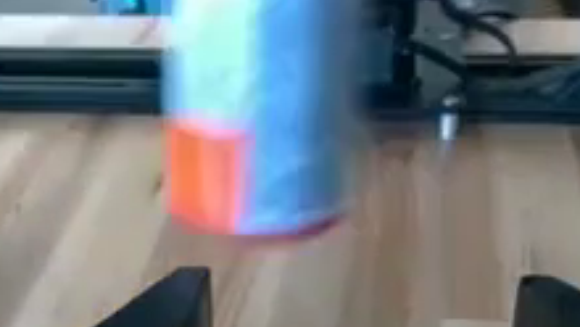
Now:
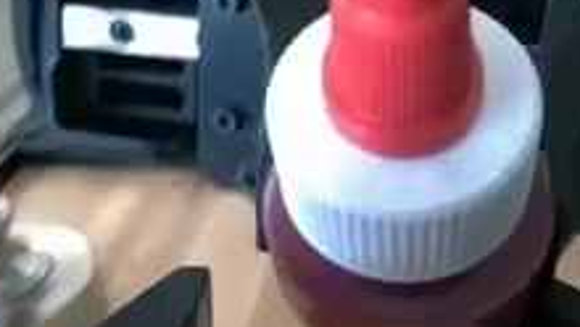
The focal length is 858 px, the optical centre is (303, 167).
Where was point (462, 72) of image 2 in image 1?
moved
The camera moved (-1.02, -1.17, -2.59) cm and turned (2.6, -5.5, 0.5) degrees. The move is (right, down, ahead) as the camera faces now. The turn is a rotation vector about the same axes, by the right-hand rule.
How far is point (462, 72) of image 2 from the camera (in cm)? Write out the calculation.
Same point in image 1: it moved, so can't triangulate
Depth by eye ≈ 7.5 cm
